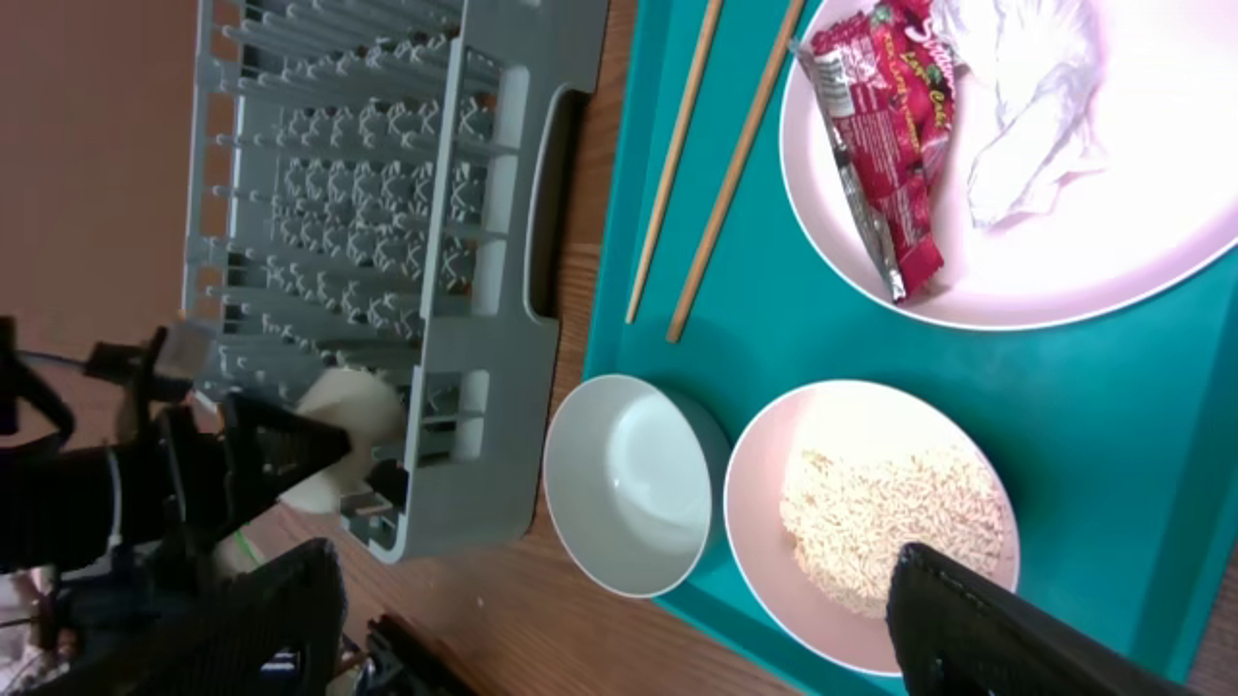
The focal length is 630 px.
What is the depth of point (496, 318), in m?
0.400
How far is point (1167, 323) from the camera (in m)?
0.229
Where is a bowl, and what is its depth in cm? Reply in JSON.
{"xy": [633, 463], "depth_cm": 38.9}
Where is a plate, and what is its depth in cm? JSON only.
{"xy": [1051, 269], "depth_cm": 24.7}
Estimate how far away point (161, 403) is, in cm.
36.3
